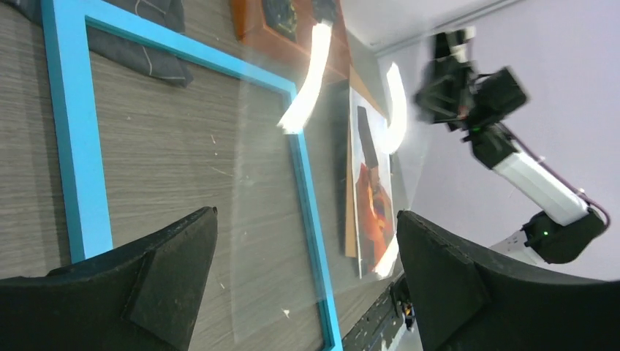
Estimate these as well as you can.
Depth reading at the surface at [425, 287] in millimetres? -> 110 mm
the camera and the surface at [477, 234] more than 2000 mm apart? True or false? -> False
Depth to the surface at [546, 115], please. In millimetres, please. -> 926 mm
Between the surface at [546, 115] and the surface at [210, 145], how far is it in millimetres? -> 1001 mm
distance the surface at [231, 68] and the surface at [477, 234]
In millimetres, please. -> 977 mm
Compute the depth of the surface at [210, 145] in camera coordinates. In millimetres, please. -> 367 mm
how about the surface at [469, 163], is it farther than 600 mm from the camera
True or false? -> True
